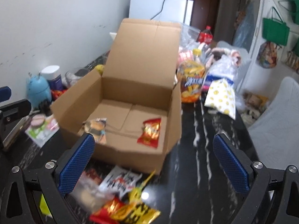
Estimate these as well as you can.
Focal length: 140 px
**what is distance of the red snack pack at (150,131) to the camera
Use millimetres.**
Roughly 357 millimetres from the viewpoint.

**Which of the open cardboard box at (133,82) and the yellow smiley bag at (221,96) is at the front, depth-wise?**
The open cardboard box is closer to the camera.

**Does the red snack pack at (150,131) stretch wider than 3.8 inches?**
nope

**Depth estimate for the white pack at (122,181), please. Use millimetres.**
232 millimetres or so.

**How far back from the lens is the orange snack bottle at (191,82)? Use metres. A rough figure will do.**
Roughly 0.48 metres.

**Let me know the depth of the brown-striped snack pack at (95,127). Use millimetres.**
Roughly 339 millimetres from the viewpoint.

